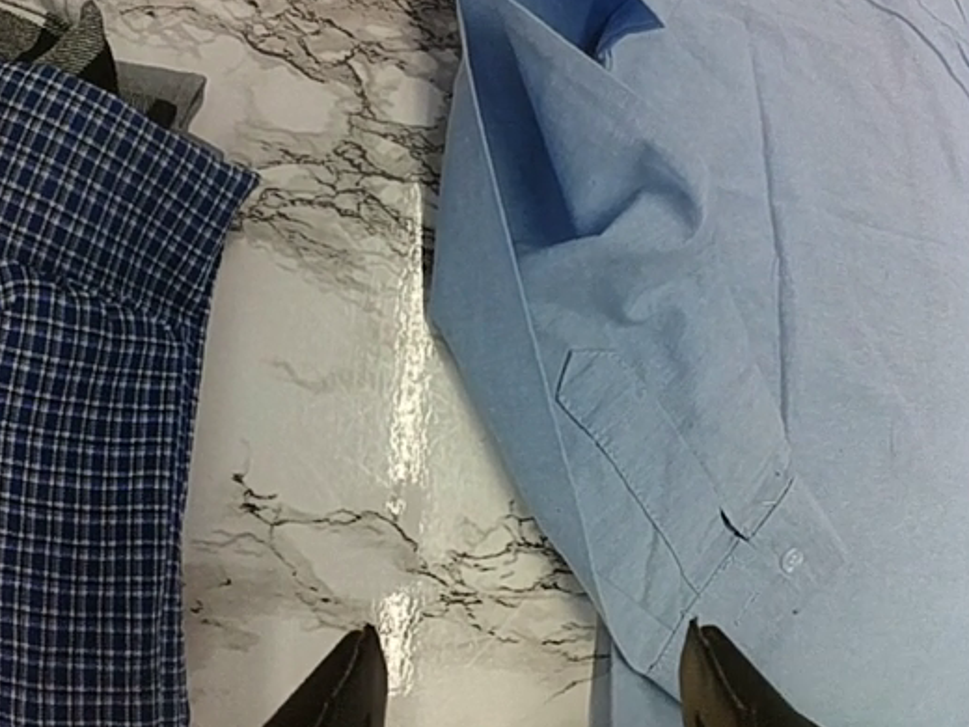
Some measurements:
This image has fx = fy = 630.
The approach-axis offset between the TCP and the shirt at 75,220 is 6.6cm.
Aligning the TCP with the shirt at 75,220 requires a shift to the left.
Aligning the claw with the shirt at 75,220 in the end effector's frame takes 11.5cm left and 6.0cm up.
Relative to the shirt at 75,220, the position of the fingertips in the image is lower.
